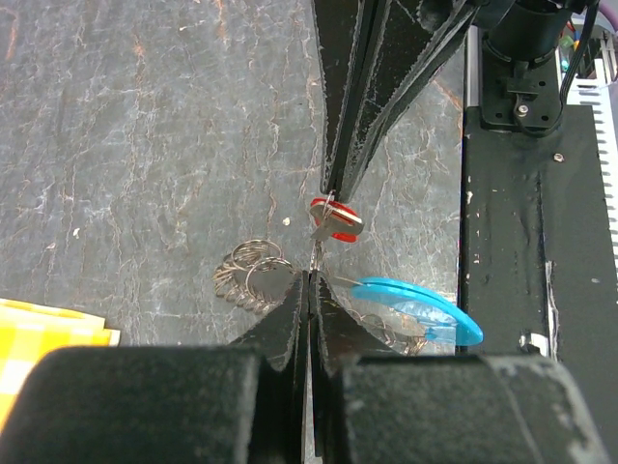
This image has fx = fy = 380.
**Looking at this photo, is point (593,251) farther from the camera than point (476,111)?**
no

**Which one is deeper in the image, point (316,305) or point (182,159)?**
point (182,159)

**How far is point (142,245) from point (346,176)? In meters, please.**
0.268 m

